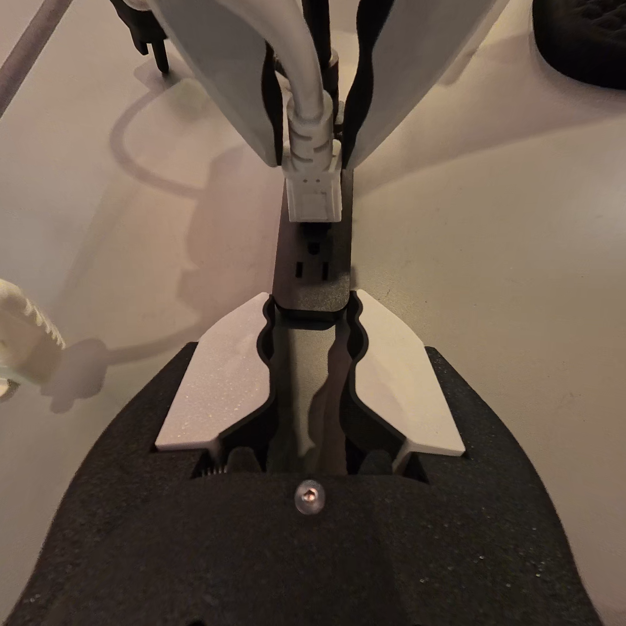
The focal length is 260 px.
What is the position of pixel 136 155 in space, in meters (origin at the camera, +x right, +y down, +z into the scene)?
(-0.121, -0.108, 0.180)

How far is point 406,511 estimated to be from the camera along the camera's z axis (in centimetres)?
4.8

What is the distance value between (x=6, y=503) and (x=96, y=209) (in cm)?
16.4

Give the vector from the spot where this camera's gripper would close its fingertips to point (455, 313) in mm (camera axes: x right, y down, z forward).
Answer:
(81, 9, 5)

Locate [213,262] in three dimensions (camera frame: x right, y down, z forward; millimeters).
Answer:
(-60, -30, 158)

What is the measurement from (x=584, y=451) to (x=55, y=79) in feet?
1.368

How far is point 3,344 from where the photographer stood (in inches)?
3.31

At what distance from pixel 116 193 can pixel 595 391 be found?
30.2 cm

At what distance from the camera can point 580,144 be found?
0.584 feet

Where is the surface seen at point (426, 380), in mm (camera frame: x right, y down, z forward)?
(34, 21, 79)

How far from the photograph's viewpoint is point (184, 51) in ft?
0.205

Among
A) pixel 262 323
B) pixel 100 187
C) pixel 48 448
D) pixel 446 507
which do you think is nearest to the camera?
pixel 446 507

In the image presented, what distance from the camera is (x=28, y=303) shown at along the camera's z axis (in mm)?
89

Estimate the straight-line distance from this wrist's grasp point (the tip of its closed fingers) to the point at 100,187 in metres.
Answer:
0.161

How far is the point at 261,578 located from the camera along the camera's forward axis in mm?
40

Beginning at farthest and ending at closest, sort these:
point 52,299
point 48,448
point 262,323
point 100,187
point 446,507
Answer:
1. point 100,187
2. point 52,299
3. point 48,448
4. point 262,323
5. point 446,507

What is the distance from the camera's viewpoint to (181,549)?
4.3 centimetres

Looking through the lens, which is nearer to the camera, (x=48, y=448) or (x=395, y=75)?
(x=395, y=75)

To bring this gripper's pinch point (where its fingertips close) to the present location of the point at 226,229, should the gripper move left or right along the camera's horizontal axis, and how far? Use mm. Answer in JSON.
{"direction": "left", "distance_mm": 53}

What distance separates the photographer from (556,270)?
0.154 metres

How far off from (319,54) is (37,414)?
207mm

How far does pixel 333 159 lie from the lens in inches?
3.78

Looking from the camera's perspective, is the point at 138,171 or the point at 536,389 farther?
the point at 138,171

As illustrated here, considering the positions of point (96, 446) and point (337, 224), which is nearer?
point (96, 446)

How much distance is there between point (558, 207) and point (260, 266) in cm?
19.1

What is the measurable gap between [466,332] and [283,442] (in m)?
0.114

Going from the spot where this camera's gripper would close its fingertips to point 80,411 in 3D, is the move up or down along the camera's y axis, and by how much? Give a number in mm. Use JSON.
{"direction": "down", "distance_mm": 59}
